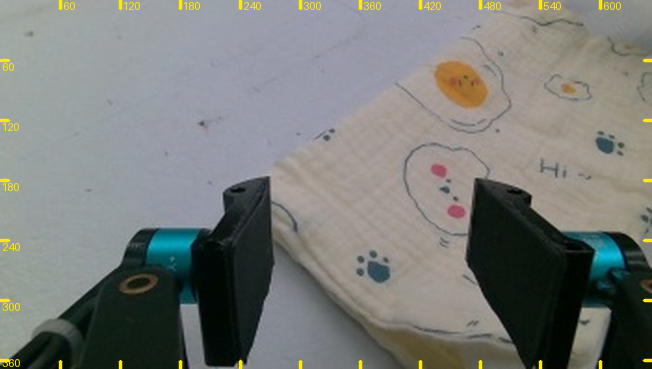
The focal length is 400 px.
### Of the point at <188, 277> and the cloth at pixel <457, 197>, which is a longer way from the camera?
The cloth at pixel <457, 197>.

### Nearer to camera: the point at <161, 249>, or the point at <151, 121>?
The point at <161, 249>.

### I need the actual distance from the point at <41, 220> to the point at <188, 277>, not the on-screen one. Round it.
Approx. 5 in.

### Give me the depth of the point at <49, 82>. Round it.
Approx. 9 in.

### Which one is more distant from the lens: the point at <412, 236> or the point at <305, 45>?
The point at <305, 45>.

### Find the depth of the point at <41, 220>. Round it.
Approx. 7 in.

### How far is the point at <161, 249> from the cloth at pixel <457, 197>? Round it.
Approx. 6 in.

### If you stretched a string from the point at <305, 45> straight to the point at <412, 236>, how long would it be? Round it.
Approx. 7 in.

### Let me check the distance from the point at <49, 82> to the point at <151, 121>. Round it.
Approx. 3 in.

